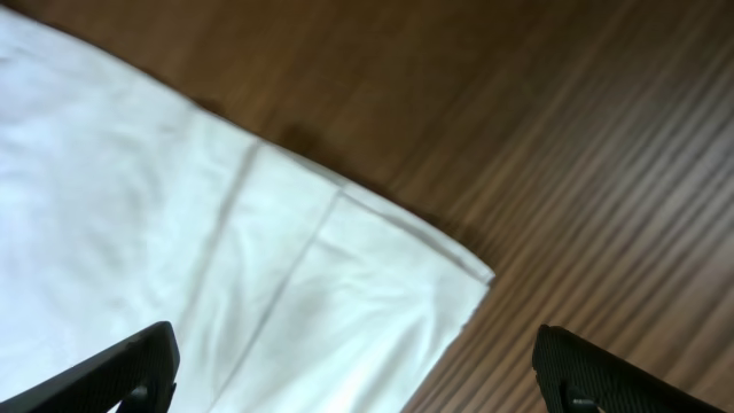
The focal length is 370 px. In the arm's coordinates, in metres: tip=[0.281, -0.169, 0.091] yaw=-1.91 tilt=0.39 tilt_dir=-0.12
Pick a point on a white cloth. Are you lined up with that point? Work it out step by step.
White cloth: at (174, 223)
Spot straight below the gripper: (382, 262)
Offset right in the picture ~ -0.117 m
Offset up in the picture ~ 0.018 m
Picture right, in the arm's axes = (cos(yaw), sin(yaw)) = (cos(-1.91), sin(-1.91)) = (-0.333, -0.943)
Picture up, in the arm's axes = (-sin(yaw), cos(yaw)) = (0.943, -0.333)
Move = offset right * picture right + offset up * picture up = -0.117 * (-0.333, -0.943) + 0.018 * (0.943, -0.333) = (0.056, 0.104) m
Target = tip + move = (0.281, -0.169) + (0.056, 0.104) = (0.337, -0.065) m
Length of the move = sqrt(0.056**2 + 0.104**2) = 0.118 m
Lined up (within 0.02 m)? 0.118 >= 0.02, so no
